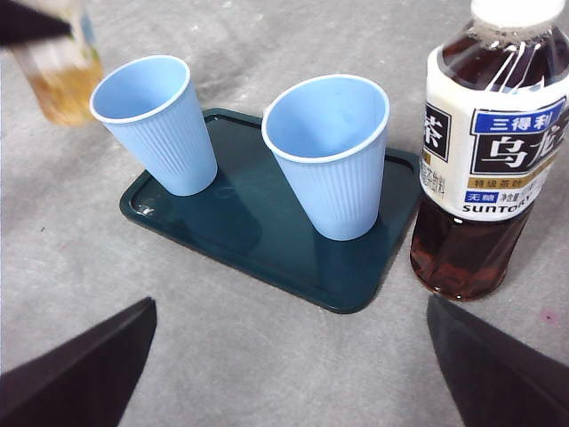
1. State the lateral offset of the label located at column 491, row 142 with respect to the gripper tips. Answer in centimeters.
8.0 cm right
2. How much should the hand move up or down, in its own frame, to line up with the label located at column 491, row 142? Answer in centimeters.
3.9 cm up
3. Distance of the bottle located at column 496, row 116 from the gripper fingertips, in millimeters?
107 mm
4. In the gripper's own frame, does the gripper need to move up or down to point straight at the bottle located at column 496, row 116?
up
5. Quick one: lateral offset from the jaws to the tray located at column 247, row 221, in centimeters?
4.0 cm left
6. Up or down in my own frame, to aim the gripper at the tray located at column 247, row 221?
down
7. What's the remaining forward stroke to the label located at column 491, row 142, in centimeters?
5.9 cm
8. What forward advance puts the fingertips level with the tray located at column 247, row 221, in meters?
0.226 m
